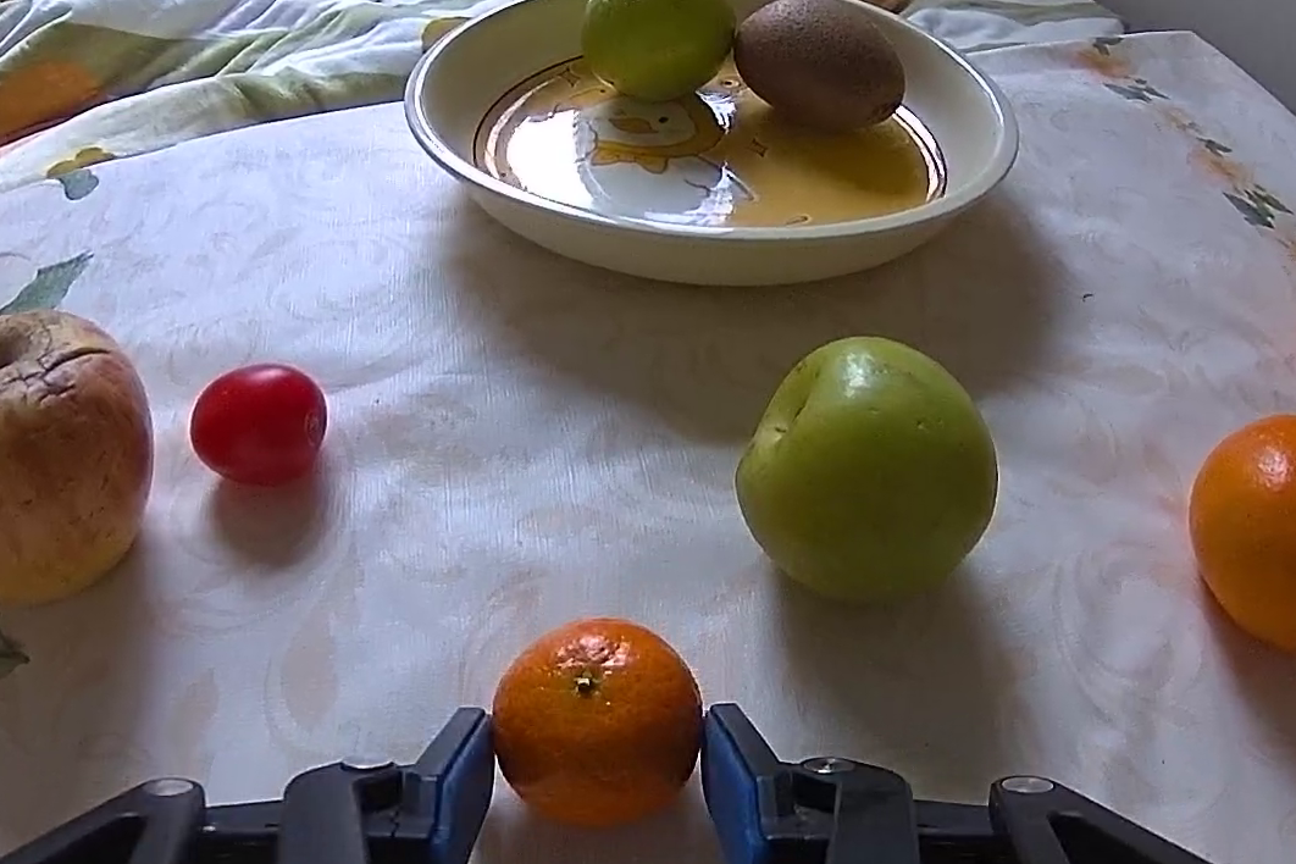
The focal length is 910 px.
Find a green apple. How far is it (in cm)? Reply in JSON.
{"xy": [868, 471], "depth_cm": 15.7}
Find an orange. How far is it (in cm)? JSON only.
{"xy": [1295, 532], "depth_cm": 15.0}
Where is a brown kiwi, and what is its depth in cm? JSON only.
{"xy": [814, 59], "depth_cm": 26.3}
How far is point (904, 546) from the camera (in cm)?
16.1
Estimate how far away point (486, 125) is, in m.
0.288
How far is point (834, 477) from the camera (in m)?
0.159
